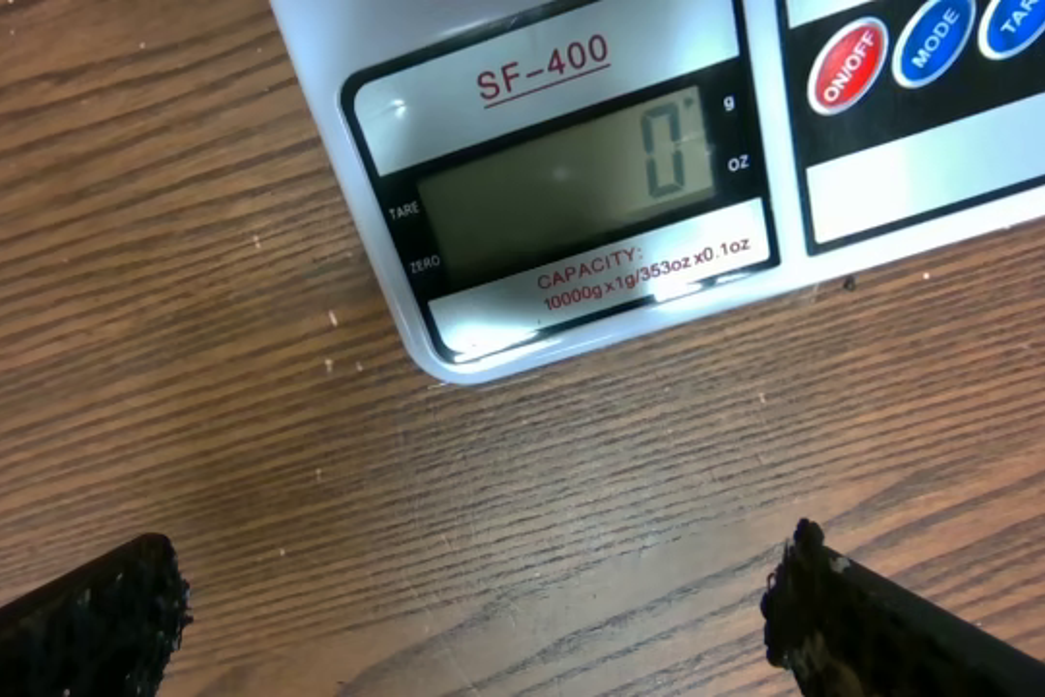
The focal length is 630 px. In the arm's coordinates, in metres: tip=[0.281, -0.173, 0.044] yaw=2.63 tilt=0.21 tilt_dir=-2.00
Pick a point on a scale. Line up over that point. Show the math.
Scale: pixel (627, 163)
Spot straight below the gripper: (490, 437)
Offset right in the picture ≈ 0.024 m
Offset up in the picture ≈ 0.061 m
Picture right, in the arm's axes = (cos(yaw), sin(yaw)) = (cos(2.63), sin(2.63)) = (-0.872, 0.490)
Picture up, in the arm's axes = (-sin(yaw), cos(yaw)) = (-0.490, -0.872)
Move = offset right × picture right + offset up × picture up = 0.024 × (-0.872, 0.490) + 0.061 × (-0.490, -0.872) = (-0.051, -0.041) m
Goal = tip + move = (0.281, -0.173) + (-0.051, -0.041) = (0.230, -0.214) m
Distance to move = √((-0.051)² + (-0.041)²) = 0.065 m
Lined up before moving (within 0.02 m)? 0.065 ≥ 0.02, so no
